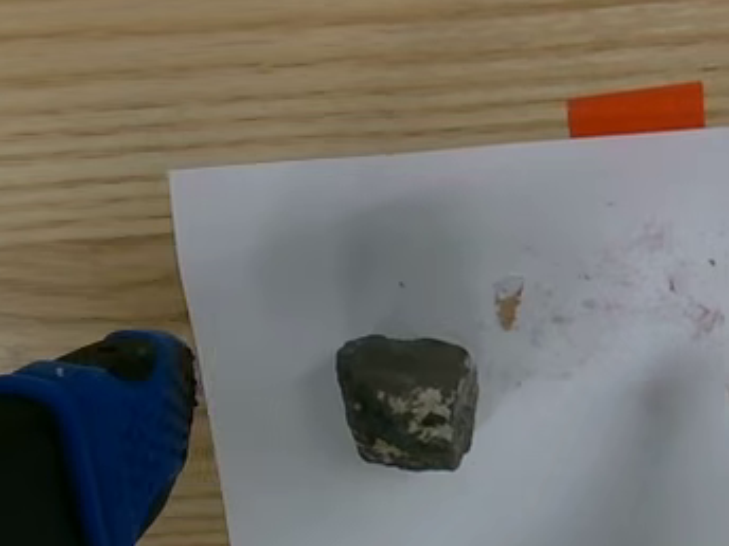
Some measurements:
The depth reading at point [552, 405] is 0.139 m.
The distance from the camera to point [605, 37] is 0.123 m.
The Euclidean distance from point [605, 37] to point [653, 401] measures 0.059 m.
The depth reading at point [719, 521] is 0.143 m.
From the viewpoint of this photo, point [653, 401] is 0.137 m away.
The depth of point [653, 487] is 0.142 m.
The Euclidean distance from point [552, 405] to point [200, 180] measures 0.068 m.
